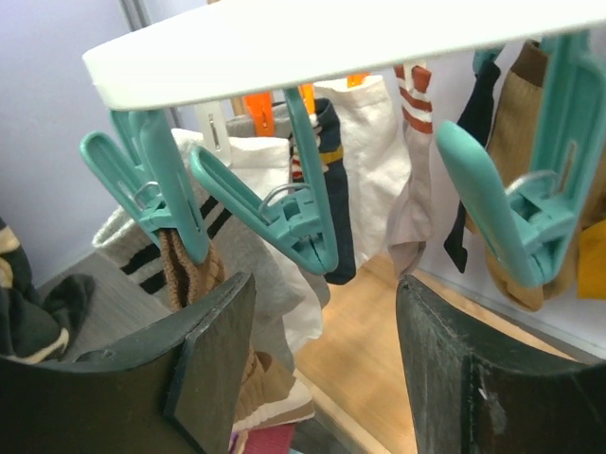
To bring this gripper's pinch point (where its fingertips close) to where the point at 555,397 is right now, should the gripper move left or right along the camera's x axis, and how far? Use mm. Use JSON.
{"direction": "right", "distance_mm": 22}

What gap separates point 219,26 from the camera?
0.08 metres

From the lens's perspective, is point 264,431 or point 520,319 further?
point 520,319

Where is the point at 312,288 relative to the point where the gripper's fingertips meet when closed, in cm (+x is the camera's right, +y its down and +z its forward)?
(0.2, 3.5, 21.4)

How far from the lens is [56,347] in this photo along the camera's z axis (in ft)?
1.94

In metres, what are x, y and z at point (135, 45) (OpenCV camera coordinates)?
(-0.037, -0.041, 0.094)

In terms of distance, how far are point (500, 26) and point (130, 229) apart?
6.39 inches

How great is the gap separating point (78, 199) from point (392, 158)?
0.65m

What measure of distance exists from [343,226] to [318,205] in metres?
0.27

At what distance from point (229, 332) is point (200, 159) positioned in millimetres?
68

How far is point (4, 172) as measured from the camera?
2.318 feet

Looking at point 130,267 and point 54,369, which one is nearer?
point 54,369

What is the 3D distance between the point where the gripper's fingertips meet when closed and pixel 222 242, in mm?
118

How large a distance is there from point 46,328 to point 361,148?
0.52m

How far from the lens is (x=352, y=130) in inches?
15.42

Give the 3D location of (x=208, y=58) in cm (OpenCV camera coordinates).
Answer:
(-1.9, -3.4, 8.5)

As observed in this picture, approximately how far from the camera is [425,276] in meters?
0.58

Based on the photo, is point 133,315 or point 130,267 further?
point 133,315

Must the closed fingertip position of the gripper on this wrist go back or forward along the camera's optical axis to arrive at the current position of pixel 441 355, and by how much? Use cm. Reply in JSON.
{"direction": "back", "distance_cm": 6.1}

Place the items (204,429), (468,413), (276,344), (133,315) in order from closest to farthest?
(468,413)
(204,429)
(276,344)
(133,315)

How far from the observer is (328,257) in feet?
0.65

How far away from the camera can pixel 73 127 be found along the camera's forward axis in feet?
2.51

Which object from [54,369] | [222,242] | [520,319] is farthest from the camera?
[520,319]

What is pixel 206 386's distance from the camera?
0.10 m

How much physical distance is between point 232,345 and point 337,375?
0.44 metres

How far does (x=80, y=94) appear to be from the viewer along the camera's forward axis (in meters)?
0.75

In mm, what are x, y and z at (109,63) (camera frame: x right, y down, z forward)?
(-46, -39, 102)
